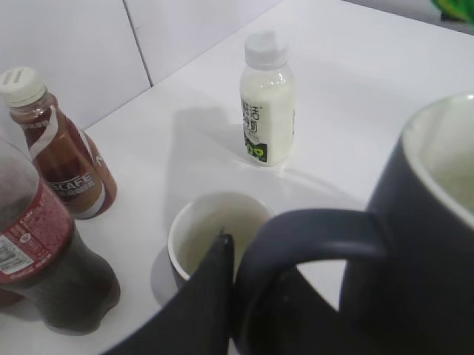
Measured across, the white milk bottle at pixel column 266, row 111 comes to 52 millimeters.
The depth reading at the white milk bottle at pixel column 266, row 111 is 350 millimeters.
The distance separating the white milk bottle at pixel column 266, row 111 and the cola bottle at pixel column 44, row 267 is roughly 224 millimeters.
